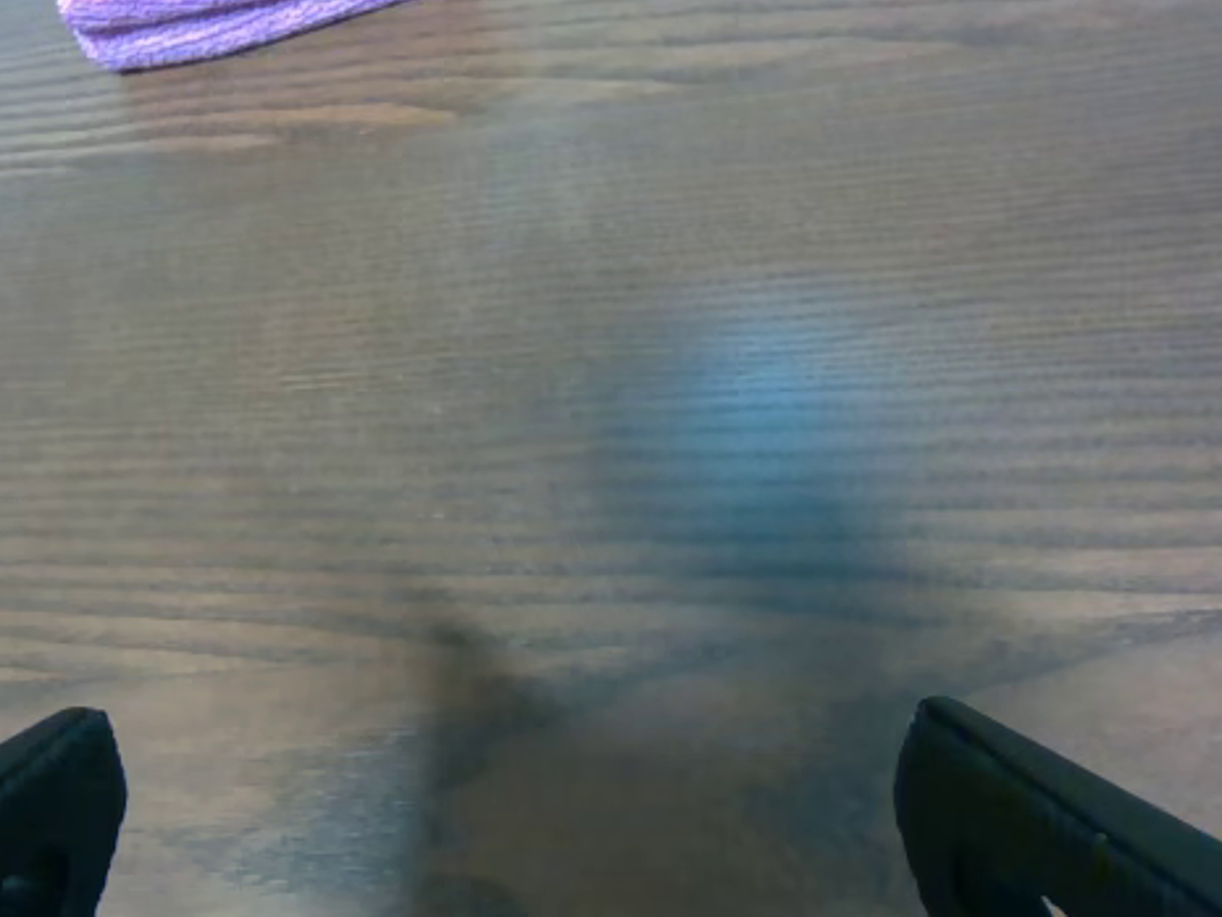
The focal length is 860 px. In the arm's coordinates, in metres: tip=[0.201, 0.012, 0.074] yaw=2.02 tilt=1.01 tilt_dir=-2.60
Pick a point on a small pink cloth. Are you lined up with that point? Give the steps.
Small pink cloth: pixel (156, 19)
Spot straight below the gripper: (546, 841)
Offset right in the picture ~ -0.129 m
Offset up in the picture ~ 0.264 m
Picture right, in the arm's axes = (cos(yaw), sin(yaw)) = (cos(2.02), sin(2.02)) = (-0.434, 0.901)
Picture up, in the arm's axes = (-sin(yaw), cos(yaw)) = (-0.901, -0.434)
Move = offset right * picture right + offset up * picture up = -0.129 * (-0.434, 0.901) + 0.264 * (-0.901, -0.434) = (-0.182, -0.231) m
Target = tip + move = (0.201, 0.012) + (-0.182, -0.231) = (0.019, -0.219) m
Distance to move = sqrt((-0.182)**2 + (-0.231)**2) = 0.294 m
Lined up (within 0.02 m)? 0.294 >= 0.02, so no
